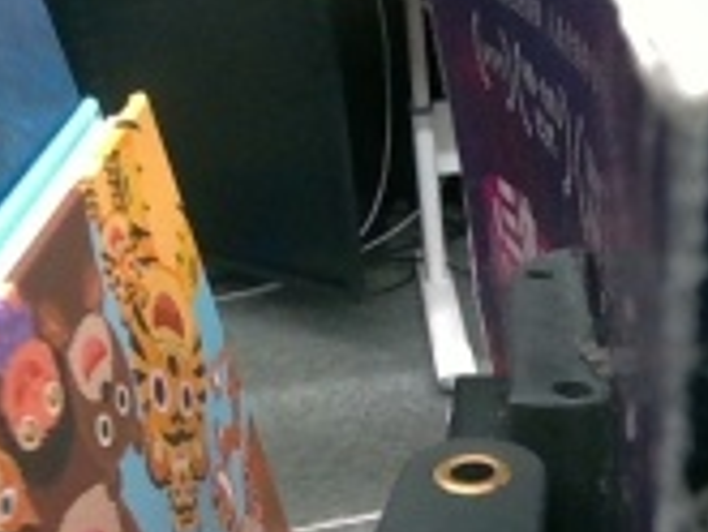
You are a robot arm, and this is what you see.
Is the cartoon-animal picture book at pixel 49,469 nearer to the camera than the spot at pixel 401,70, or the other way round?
the cartoon-animal picture book at pixel 49,469
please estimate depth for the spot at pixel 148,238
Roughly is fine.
That's 20 cm.
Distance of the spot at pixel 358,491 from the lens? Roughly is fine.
The spot at pixel 358,491 sits about 144 cm away.
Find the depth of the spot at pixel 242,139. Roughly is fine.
The depth is 170 cm.
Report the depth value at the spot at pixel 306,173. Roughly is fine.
Roughly 163 cm from the viewpoint.
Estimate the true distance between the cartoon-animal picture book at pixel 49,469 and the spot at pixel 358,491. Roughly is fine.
~134 cm
